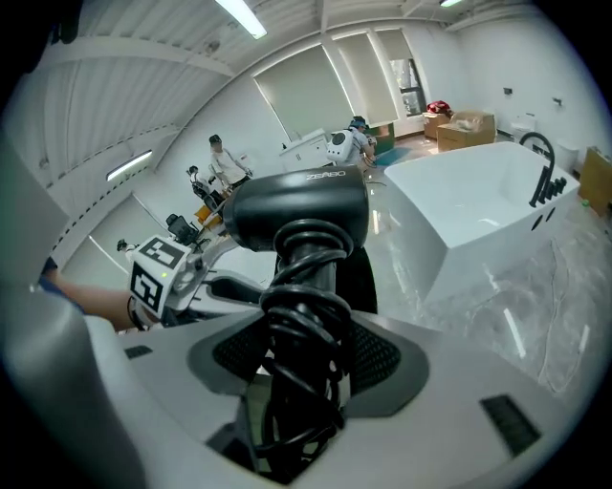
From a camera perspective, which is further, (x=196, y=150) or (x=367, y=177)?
(x=196, y=150)

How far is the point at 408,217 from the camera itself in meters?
0.69

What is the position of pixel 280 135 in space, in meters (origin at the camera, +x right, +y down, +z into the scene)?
(-0.584, -2.375, 2.800)

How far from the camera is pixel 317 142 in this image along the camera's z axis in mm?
2529

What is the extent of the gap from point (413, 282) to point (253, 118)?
392.2 cm

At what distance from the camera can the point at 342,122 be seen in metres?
2.60

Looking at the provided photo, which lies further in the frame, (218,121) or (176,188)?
(176,188)

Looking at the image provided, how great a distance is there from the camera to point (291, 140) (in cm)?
291.9

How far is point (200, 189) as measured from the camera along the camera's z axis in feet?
9.95

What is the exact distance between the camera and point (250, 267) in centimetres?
59.2

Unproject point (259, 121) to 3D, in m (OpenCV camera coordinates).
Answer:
(-1.040, -2.630, 2.573)

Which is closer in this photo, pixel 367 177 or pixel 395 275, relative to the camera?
pixel 395 275

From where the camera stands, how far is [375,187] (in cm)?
180.4

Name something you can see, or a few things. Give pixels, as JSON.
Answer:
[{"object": "barrel", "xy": [302, 215]}]

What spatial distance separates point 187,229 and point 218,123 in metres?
2.80

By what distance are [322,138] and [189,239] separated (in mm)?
4049

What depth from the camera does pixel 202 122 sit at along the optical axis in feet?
7.88

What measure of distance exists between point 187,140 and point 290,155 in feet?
9.28
